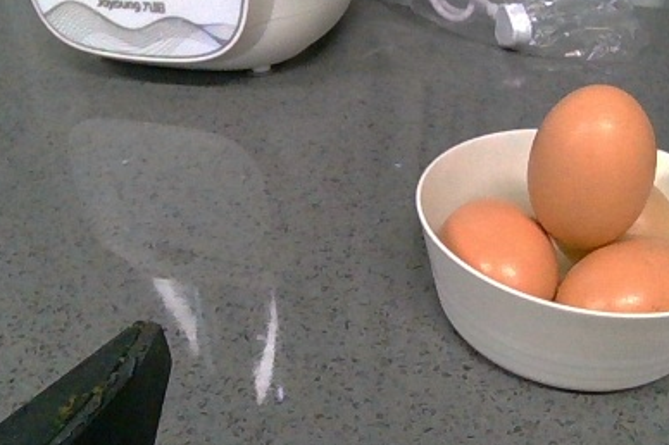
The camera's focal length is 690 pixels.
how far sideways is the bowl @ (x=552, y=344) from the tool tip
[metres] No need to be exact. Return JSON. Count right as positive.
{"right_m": 0.05}

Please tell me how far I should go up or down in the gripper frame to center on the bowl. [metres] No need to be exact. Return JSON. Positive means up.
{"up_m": -0.08}

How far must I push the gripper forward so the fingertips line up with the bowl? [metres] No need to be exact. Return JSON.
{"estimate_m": 0.08}

